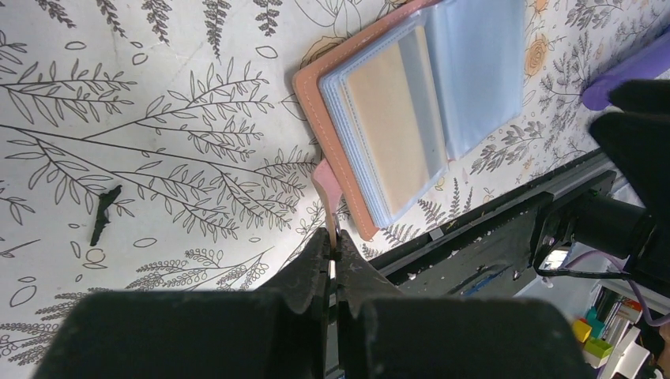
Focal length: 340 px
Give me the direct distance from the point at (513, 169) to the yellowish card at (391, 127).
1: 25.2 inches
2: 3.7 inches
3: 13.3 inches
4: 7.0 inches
4
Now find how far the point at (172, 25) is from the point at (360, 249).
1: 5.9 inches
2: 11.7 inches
1
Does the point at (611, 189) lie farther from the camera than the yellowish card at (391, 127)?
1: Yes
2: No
1
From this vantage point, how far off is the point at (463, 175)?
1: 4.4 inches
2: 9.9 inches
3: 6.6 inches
2
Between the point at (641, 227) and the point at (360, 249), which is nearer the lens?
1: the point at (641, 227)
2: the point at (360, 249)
2
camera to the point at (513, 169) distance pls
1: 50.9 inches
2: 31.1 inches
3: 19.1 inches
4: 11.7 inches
4
